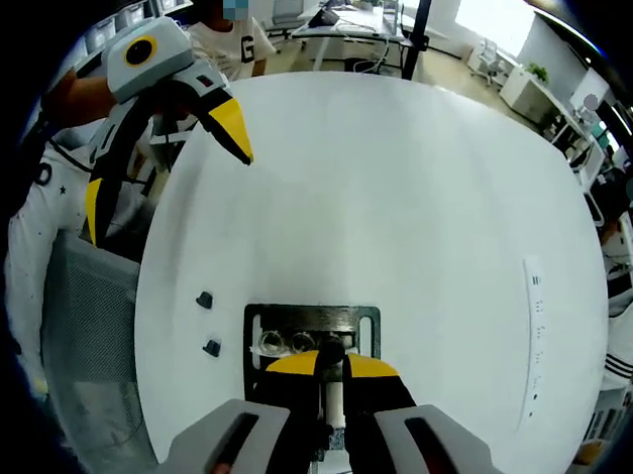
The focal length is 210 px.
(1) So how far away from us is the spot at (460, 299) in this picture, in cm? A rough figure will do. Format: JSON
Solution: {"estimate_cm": 20}
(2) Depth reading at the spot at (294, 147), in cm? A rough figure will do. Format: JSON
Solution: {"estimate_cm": 30}
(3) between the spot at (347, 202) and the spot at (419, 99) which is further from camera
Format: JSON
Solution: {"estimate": "spot at (419, 99)"}
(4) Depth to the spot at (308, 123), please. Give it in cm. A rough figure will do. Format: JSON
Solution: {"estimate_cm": 32}
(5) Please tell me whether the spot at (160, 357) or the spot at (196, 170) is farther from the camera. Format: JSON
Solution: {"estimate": "spot at (196, 170)"}
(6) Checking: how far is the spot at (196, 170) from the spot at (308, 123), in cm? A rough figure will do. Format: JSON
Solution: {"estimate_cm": 19}
